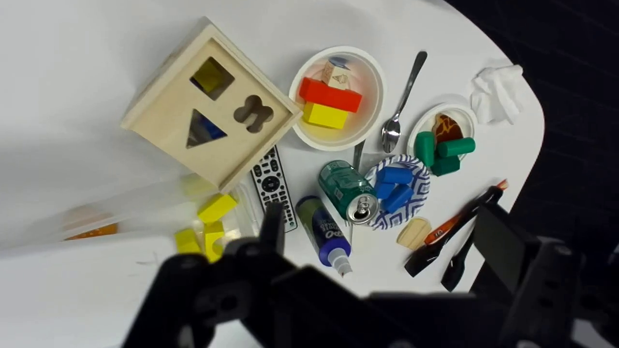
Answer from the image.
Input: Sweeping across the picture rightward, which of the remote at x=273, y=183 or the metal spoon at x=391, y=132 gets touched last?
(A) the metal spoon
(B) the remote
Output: (A) the metal spoon
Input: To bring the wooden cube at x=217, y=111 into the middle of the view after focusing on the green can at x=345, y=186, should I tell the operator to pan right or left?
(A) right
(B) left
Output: (B) left
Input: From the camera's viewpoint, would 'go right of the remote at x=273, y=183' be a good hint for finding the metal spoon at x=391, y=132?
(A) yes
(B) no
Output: (A) yes
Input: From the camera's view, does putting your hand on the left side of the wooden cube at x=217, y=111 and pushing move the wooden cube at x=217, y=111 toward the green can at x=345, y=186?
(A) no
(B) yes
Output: (B) yes
